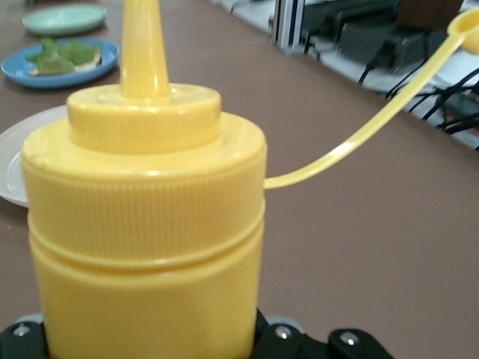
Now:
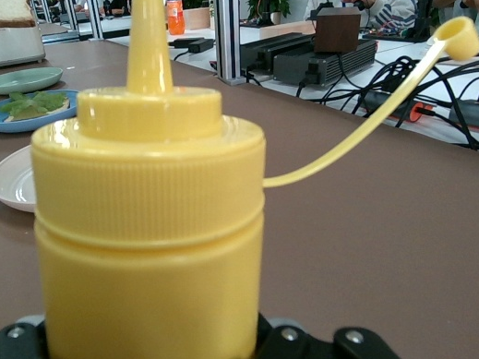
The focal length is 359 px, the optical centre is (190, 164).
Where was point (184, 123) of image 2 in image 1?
moved
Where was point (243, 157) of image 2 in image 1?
moved
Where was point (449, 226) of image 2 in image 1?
out of view
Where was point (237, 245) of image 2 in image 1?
moved
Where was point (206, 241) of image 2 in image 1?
moved
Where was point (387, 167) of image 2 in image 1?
[448, 214]
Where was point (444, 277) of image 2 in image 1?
out of view
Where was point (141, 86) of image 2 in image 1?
moved
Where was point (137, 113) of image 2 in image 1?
moved
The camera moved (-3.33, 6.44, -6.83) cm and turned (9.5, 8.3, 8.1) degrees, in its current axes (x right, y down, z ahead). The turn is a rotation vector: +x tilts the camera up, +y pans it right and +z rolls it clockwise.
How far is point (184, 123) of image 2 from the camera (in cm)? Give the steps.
Same point in image 1: it moved, so can't triangulate
Depth: about 7.2 cm
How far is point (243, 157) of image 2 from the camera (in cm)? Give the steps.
Same point in image 1: it moved, so can't triangulate
Depth: about 7.2 cm
